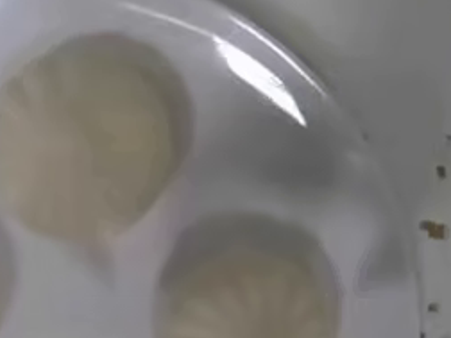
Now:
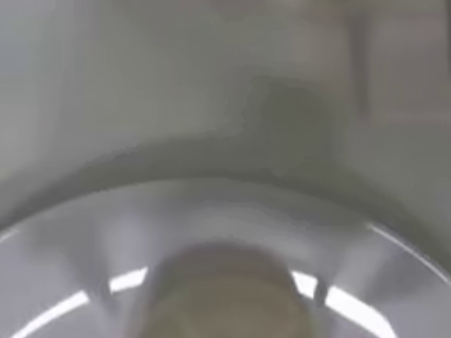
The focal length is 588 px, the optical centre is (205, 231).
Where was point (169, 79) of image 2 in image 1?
out of view
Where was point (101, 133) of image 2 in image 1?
out of view
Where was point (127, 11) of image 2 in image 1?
out of view
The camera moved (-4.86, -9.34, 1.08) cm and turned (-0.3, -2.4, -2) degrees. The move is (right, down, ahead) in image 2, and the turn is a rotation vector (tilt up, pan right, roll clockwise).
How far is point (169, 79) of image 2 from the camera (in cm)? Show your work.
Same point in image 1: out of view, so can't triangulate
Depth ≈ 25.8 cm
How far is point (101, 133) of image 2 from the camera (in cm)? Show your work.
Same point in image 1: out of view, so can't triangulate
Depth ≈ 25.6 cm
